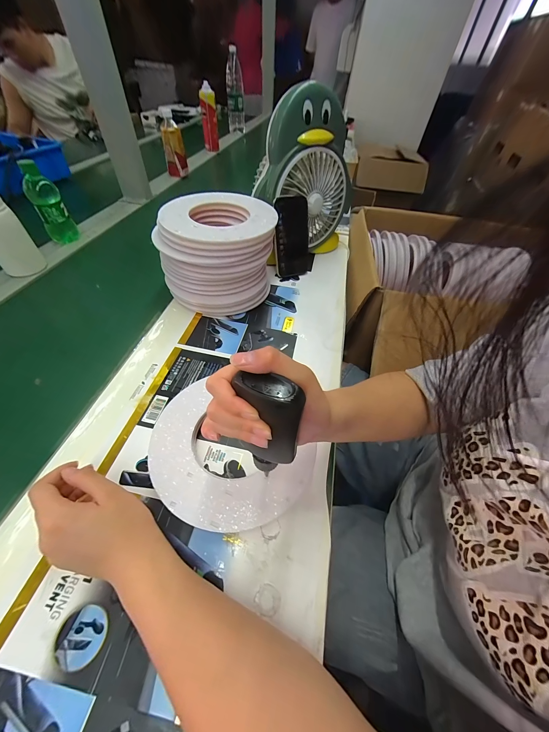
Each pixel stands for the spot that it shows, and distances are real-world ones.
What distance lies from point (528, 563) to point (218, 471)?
0.29m

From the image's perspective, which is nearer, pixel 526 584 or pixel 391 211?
pixel 526 584

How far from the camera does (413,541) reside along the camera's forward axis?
37.9 cm

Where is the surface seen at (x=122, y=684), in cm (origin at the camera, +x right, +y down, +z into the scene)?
(-12.2, 25.5, 20.8)

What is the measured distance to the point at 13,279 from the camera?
0.55 meters

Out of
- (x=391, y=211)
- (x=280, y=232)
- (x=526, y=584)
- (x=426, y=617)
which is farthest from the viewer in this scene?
(x=391, y=211)

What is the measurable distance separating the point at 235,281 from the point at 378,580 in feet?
1.64

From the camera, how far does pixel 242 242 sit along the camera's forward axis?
395 millimetres

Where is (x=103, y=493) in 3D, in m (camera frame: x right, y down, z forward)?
(-0.158, 0.117, 0.239)

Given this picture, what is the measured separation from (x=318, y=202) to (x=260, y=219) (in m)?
0.19

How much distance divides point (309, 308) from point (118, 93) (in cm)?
80.2

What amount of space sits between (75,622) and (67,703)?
0.05 meters

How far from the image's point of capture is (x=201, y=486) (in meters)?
0.28

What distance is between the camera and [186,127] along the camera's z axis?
1852mm

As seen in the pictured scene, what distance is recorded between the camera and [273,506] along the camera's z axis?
26.9 cm

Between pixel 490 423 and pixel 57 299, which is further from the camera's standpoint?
pixel 57 299

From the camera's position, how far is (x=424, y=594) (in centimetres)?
31.3

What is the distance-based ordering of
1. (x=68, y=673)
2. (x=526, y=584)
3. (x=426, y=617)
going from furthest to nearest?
(x=426, y=617) > (x=68, y=673) > (x=526, y=584)

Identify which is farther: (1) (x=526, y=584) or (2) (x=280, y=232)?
(2) (x=280, y=232)

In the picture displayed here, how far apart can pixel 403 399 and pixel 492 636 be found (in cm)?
19.9

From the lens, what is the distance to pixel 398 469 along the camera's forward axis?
481mm

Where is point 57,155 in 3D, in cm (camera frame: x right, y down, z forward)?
(-77.8, -75.4, 92.7)

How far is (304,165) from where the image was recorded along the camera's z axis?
1.680 feet
